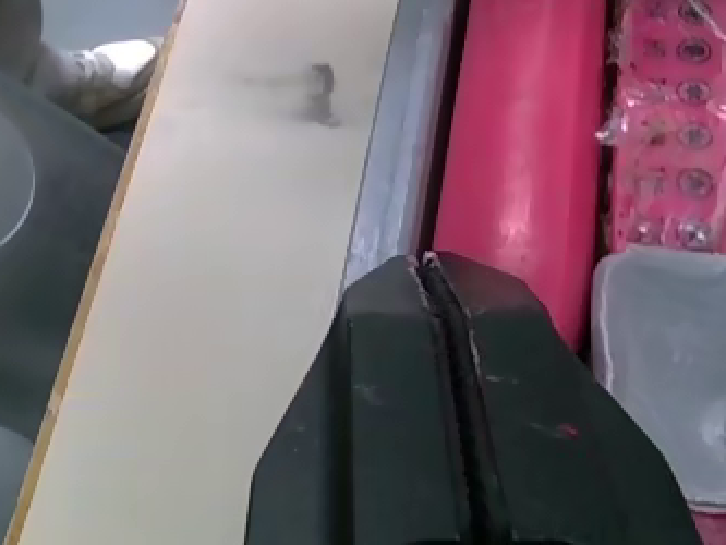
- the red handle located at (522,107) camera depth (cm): 11.6
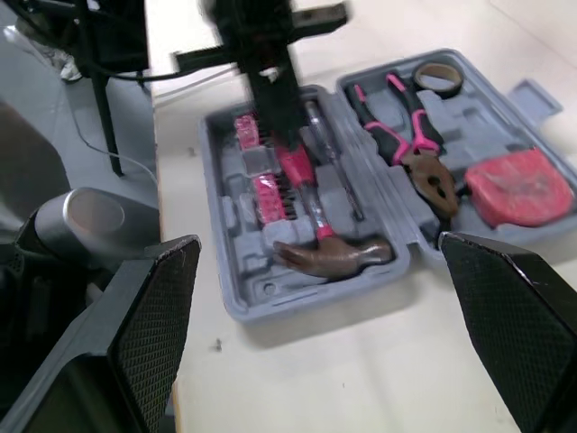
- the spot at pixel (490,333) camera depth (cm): 7.9
